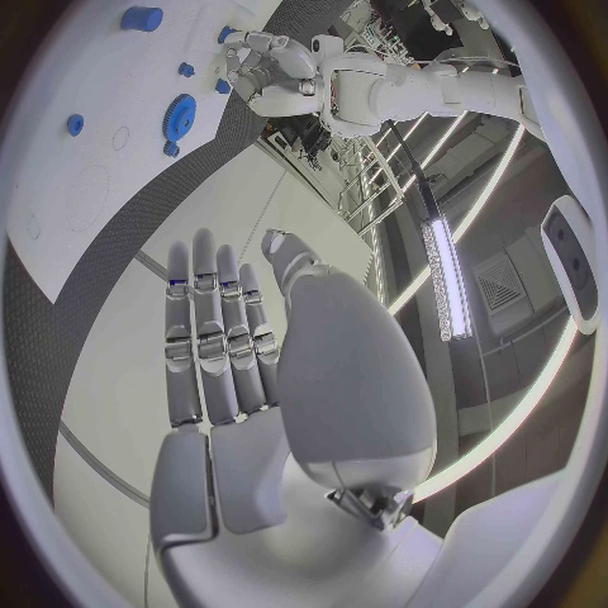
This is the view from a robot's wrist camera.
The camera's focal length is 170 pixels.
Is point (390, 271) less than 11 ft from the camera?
yes
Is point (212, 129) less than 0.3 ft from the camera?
no
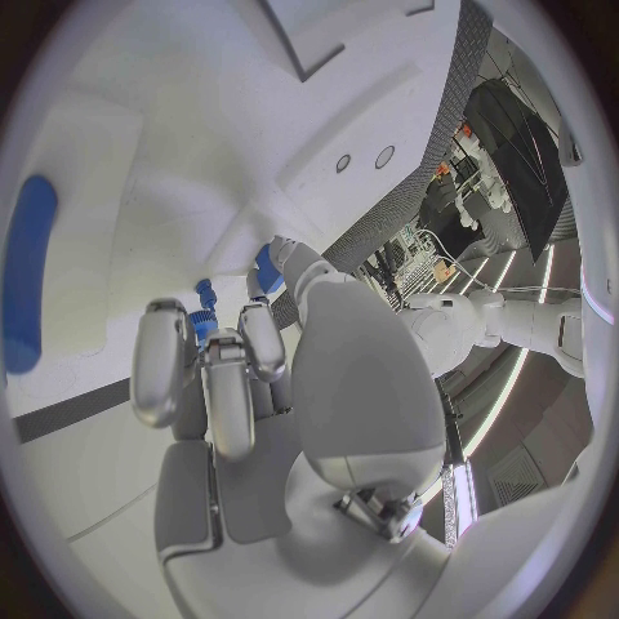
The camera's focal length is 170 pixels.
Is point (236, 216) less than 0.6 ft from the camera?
yes
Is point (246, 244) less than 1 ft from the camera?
yes
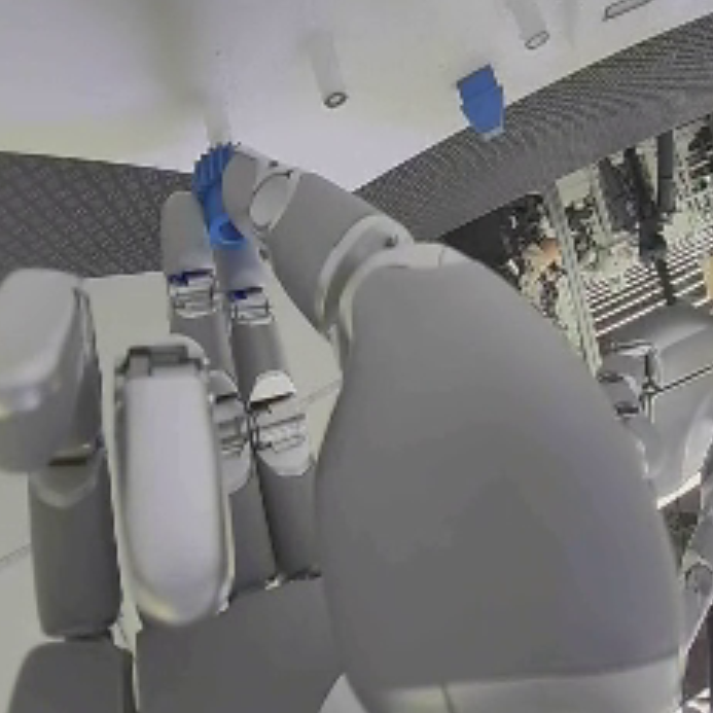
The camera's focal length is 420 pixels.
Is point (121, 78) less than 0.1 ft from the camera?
no
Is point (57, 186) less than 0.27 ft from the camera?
no
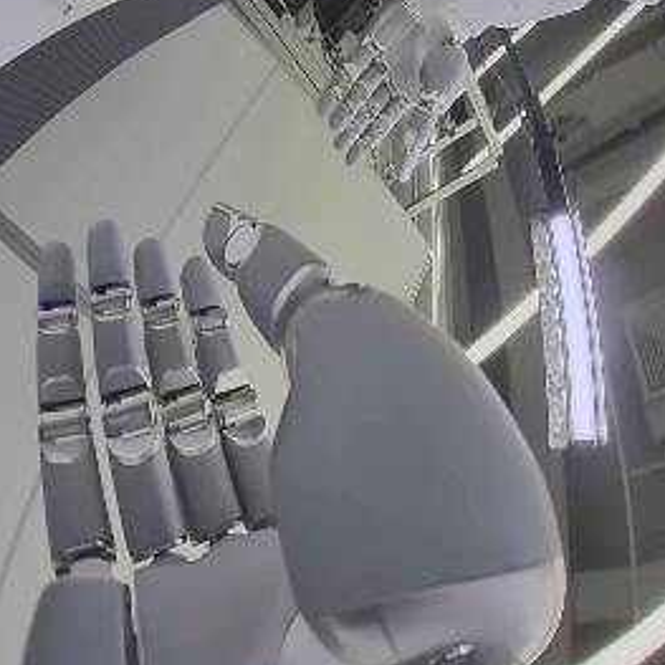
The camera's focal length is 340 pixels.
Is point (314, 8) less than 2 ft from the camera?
no
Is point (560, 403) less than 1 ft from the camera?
no
